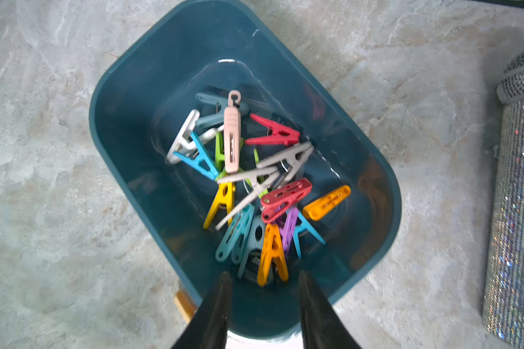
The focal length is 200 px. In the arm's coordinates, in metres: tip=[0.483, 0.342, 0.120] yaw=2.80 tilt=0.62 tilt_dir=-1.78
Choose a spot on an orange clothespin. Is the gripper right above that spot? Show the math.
Orange clothespin: pixel (272, 251)
Where the gripper would land: (268, 246)
Error right in the picture ≈ 0.003 m
Error up in the picture ≈ -0.003 m
Picture right, in the arm's axes = (cos(yaw), sin(yaw)) = (cos(2.80), sin(2.80)) = (-0.942, 0.335)
Picture up, in the arm's axes = (-sin(yaw), cos(yaw)) = (-0.335, -0.942)
Move = error right × picture right + error up × picture up = 0.003 × (-0.942, 0.335) + (-0.003) × (-0.335, -0.942) = (-0.002, 0.004) m
Goal = tip + move = (0.483, 0.342) + (-0.002, 0.004) = (0.481, 0.346) m
Distance to move = √((-0.002)² + 0.004²) = 0.004 m
Lined up (within 0.02 m)? 0.004 < 0.02, so yes
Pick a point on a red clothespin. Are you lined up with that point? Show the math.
Red clothespin: pixel (282, 198)
Where the gripper would land: (268, 246)
Error right in the picture ≈ 0.013 m
Error up in the picture ≈ 0.041 m
Picture right, in the arm's axes = (cos(yaw), sin(yaw)) = (cos(2.80), sin(2.80)) = (-0.942, 0.335)
Picture up, in the arm's axes = (-sin(yaw), cos(yaw)) = (-0.335, -0.942)
Move = error right × picture right + error up × picture up = 0.013 × (-0.942, 0.335) + 0.041 × (-0.335, -0.942) = (-0.026, -0.034) m
Goal = tip + move = (0.483, 0.342) + (-0.026, -0.034) = (0.457, 0.308) m
Distance to move = √((-0.026)² + (-0.034)²) = 0.043 m
Lined up (within 0.02 m)? 0.043 ≥ 0.02, so no
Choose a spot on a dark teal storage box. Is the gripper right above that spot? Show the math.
Dark teal storage box: pixel (209, 48)
Where the gripper would land: (268, 246)
Error right in the picture ≈ -0.062 m
Error up in the picture ≈ 0.189 m
Picture right, in the arm's axes = (cos(yaw), sin(yaw)) = (cos(2.80), sin(2.80)) = (-0.942, 0.335)
Picture up, in the arm's axes = (-sin(yaw), cos(yaw)) = (-0.335, -0.942)
Move = error right × picture right + error up × picture up = -0.062 × (-0.942, 0.335) + 0.189 × (-0.335, -0.942) = (-0.005, -0.199) m
Goal = tip + move = (0.483, 0.342) + (-0.005, -0.199) = (0.478, 0.143) m
Distance to move = √((-0.005)² + (-0.199)²) = 0.199 m
Lined up (within 0.02 m)? 0.199 ≥ 0.02, so no
